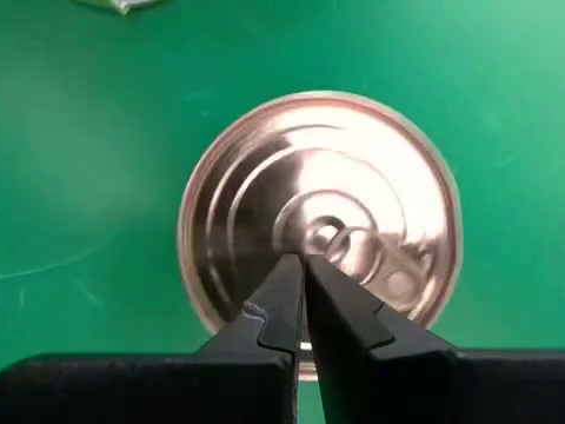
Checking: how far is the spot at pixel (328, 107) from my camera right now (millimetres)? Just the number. 137
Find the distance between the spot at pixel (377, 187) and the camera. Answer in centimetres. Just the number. 13.7
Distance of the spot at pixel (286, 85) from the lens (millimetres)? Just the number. 159
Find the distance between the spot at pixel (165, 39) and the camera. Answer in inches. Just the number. 6.1
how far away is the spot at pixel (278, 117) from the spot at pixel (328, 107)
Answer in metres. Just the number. 0.018
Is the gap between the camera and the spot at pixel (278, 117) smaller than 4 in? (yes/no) no
